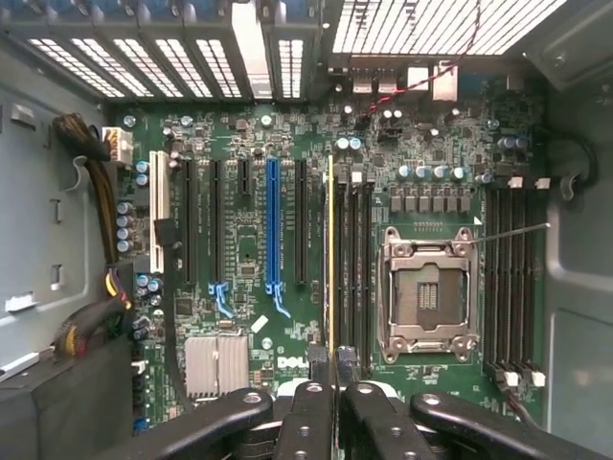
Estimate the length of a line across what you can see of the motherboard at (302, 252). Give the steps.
Real size ≈ 31.8 cm
Opposite edges: (123, 256), (542, 249)
Size in the image = √((542 − 123)² + (256 − 249)²) = 419 px
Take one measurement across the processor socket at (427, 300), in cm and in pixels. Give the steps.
Real size ≈ 8.3 cm
Opposite edges: (427, 241), (427, 352)
Size in the image = 352 − 241 = 111 px
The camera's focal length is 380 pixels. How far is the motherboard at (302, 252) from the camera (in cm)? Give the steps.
Distance = focal length × real size / size in the image = 380 × 31.8 / 419 = 28.8 cm
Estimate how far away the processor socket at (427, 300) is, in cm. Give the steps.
Distance = focal length × real size / size in the image = 380 × 8.3 / 111 = 28.4 cm
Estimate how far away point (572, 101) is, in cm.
26.0
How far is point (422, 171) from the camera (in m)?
0.276
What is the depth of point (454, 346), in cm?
28.1
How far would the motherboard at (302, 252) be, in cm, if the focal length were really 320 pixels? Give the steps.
Distance = focal length × real size / size in the image = 320 × 31.8 / 419 = 24.3 cm
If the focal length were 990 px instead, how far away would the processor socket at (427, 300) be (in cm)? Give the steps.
Distance = focal length × real size / size in the image = 990 × 8.3 / 111 = 74.0 cm
